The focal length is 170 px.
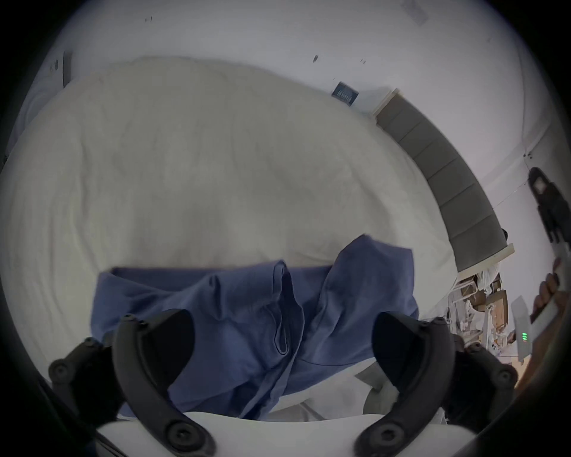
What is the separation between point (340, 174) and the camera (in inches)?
14.14

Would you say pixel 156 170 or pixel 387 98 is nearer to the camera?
pixel 156 170

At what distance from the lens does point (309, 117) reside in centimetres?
43.9

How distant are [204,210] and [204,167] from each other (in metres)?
0.070

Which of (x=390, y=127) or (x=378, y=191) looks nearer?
(x=378, y=191)

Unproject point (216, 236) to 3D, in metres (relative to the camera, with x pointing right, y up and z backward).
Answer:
(-0.080, -0.008, -0.186)

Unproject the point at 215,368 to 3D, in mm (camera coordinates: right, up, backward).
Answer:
(-69, -136, -119)

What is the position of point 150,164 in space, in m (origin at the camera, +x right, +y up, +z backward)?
(-0.189, 0.091, -0.176)

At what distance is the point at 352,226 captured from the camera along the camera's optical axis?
0.301m

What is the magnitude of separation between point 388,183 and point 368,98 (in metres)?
0.926

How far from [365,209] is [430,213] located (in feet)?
1.639

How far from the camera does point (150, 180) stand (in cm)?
16.9

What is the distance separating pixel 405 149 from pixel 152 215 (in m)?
1.141

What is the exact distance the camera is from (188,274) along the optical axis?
6.00 inches

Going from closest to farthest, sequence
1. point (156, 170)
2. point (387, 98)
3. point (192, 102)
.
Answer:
1. point (156, 170)
2. point (192, 102)
3. point (387, 98)

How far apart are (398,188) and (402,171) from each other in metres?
0.201

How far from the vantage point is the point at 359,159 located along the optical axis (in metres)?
0.446

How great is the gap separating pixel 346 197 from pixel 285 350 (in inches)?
11.54

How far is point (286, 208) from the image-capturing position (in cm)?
24.9

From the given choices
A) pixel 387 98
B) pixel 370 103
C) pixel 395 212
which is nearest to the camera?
pixel 395 212

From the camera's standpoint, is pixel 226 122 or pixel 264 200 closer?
pixel 264 200

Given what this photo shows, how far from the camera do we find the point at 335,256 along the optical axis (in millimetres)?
253

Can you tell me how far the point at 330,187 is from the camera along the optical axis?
32.0 cm
